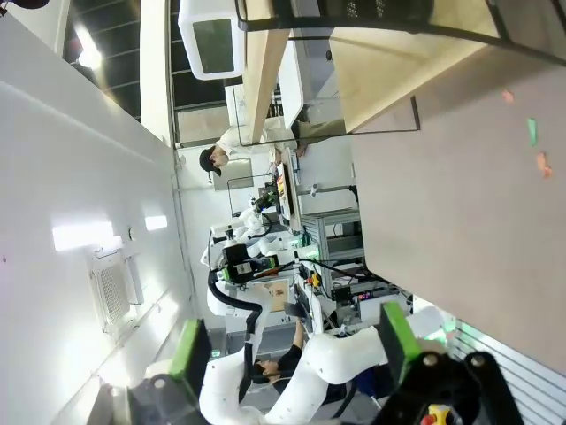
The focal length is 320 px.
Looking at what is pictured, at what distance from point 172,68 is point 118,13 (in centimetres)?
171.1

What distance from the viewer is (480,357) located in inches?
3.62

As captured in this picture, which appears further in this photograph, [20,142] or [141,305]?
[141,305]

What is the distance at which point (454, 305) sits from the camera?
54.7 centimetres

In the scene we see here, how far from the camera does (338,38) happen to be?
51.5 centimetres

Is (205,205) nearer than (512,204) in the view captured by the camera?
No

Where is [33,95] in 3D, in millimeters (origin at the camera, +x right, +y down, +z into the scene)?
(-1816, -895, 1665)

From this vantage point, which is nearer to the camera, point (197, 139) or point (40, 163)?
point (40, 163)

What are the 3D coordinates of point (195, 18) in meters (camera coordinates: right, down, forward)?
(-0.091, -0.205, 0.272)

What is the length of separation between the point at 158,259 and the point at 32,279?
9.018 ft

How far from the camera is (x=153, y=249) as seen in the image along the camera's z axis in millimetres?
4125

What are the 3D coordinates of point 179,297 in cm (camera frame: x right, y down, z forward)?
(-176.3, 134.4, 511.0)

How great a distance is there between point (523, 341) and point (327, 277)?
74.23 inches

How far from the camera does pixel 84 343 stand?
2.041 meters

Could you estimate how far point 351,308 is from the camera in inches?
96.10

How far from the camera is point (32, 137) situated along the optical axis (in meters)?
1.691

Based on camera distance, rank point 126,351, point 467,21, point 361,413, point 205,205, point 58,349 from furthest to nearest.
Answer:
point 205,205, point 361,413, point 126,351, point 58,349, point 467,21

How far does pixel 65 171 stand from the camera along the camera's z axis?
2.140 m

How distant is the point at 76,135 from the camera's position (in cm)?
229.6

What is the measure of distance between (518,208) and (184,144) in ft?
19.647

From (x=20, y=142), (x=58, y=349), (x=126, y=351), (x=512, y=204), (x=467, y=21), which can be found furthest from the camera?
(x=126, y=351)

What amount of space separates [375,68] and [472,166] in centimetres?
22.3

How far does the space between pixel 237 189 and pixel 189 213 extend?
102.0 cm
